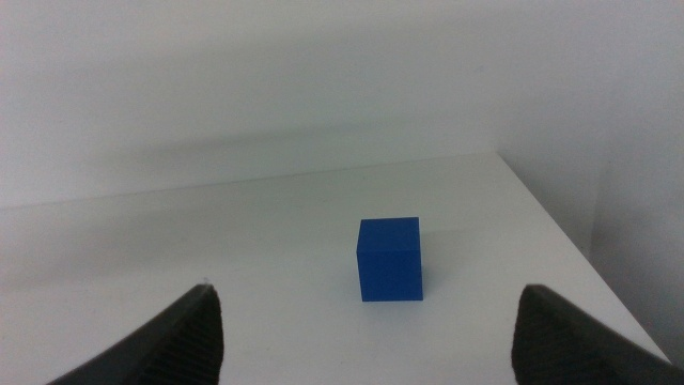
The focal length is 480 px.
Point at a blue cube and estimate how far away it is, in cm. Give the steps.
Location: (389, 260)
Endpoints: (387, 218), (391, 300)
Size in the image = sqrt((391 - 387)^2 + (300 - 218)^2) = 82 px
Actual size: about 6.7 cm
Distance from the camera = focal length * actual size / size in the image = 480 * 6.7 / 82 = 39.2 cm
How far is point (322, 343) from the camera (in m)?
0.358
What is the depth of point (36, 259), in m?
0.524
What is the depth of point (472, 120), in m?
0.618
